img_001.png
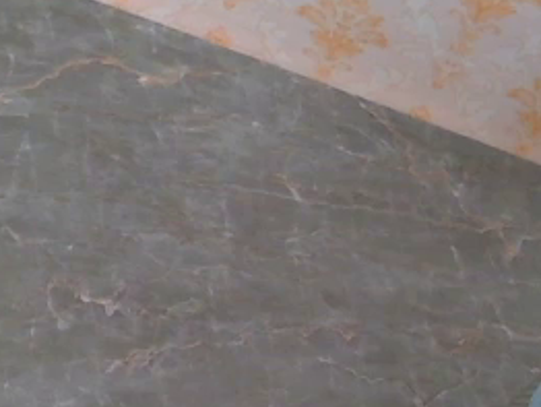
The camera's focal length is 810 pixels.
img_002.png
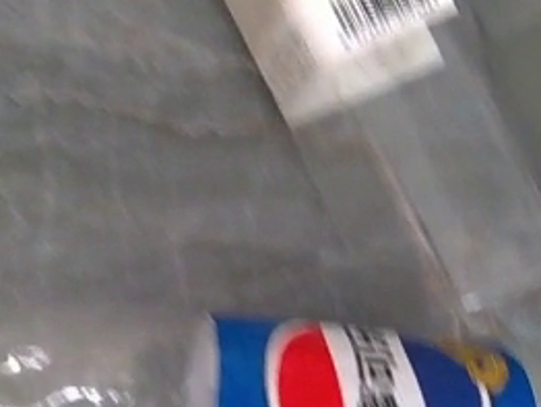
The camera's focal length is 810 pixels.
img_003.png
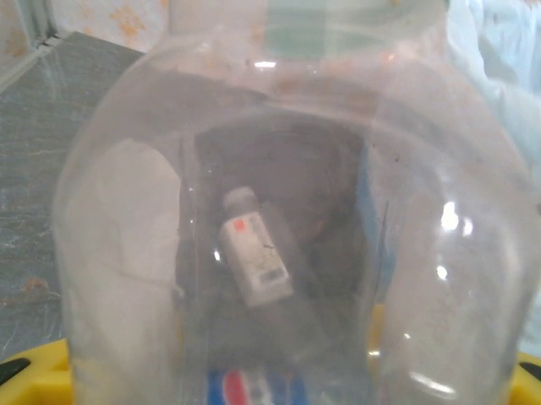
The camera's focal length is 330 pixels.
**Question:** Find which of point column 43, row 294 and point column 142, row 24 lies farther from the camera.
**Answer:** Point column 142, row 24.

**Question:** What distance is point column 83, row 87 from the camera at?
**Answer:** Roughly 48.5 centimeters.

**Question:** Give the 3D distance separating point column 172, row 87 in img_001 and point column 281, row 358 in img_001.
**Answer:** Roughly 19.0 centimeters.

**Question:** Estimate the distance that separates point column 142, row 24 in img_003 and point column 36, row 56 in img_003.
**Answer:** Roughly 17.1 centimeters.

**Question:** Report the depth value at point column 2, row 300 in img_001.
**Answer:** Roughly 38.3 centimeters.

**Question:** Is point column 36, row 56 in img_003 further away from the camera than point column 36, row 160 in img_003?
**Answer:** Yes.

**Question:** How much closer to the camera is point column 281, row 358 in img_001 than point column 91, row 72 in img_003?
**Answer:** 10.2 centimeters.

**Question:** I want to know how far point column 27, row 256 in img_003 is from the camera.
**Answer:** Roughly 32.2 centimeters.

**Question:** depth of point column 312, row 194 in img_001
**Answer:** Roughly 48.6 centimeters.

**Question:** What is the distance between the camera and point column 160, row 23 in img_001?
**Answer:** Roughly 54.2 centimeters.

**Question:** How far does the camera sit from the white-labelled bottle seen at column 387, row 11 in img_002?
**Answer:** Roughly 20.9 centimeters.

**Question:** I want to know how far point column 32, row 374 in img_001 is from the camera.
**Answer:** Roughly 36.3 centimeters.

